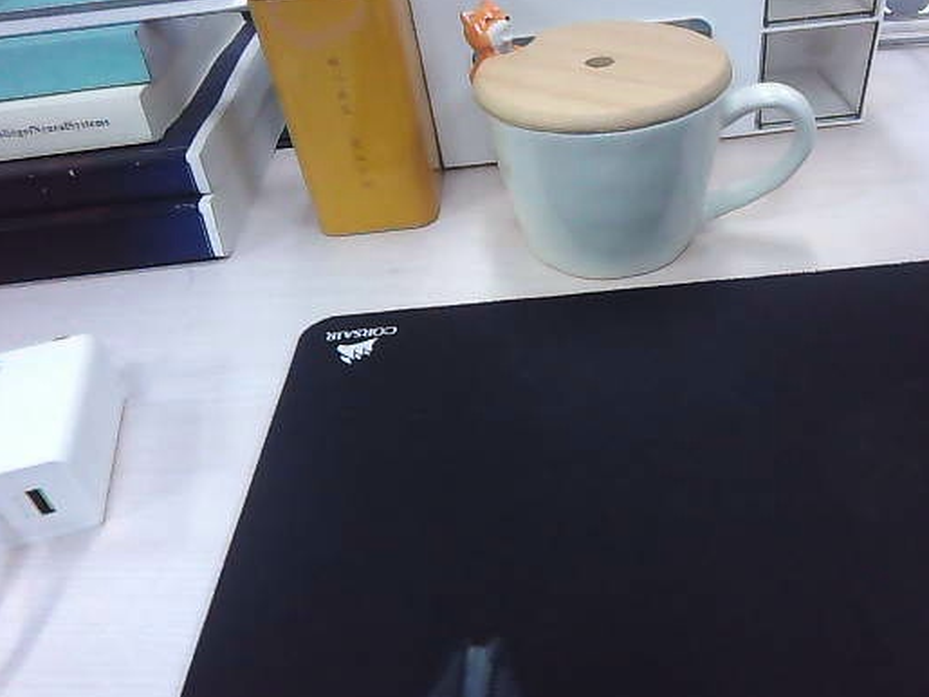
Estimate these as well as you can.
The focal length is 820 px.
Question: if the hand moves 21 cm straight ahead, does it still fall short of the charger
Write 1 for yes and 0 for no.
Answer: 0

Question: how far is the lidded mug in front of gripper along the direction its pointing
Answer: 24.2 cm

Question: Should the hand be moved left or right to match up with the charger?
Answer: left

